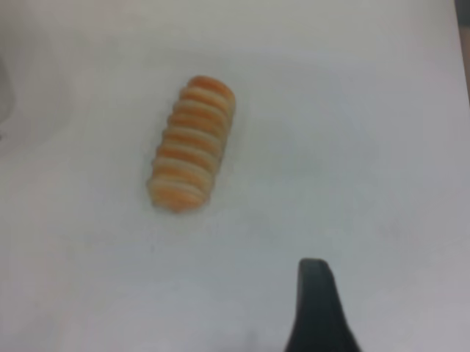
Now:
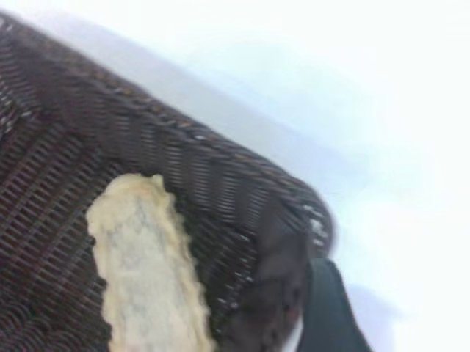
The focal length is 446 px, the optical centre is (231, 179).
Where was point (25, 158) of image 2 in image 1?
out of view
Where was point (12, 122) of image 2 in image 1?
out of view
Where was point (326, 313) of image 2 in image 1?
on the gripper
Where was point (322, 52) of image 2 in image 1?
out of view
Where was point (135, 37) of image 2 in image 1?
out of view
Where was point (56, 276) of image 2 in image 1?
out of view
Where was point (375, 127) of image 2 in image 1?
[112, 25]
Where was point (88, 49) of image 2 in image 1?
out of view
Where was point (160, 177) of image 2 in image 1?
out of view
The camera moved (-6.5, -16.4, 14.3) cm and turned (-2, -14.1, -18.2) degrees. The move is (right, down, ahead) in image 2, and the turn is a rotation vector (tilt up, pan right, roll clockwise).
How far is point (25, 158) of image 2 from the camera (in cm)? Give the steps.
Same point in image 1: out of view, so can't triangulate
Estimated depth ≈ 35.6 cm
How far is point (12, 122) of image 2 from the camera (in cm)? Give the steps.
Same point in image 1: out of view, so can't triangulate
Estimated depth ≈ 35.7 cm
